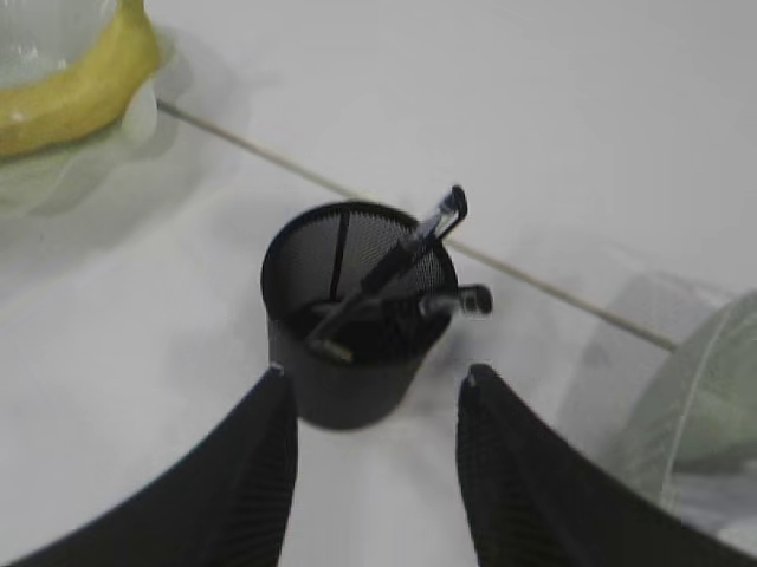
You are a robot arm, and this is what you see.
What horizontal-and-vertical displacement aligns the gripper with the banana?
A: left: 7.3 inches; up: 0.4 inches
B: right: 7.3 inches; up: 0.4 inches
A
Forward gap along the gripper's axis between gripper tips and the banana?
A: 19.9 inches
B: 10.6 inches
B
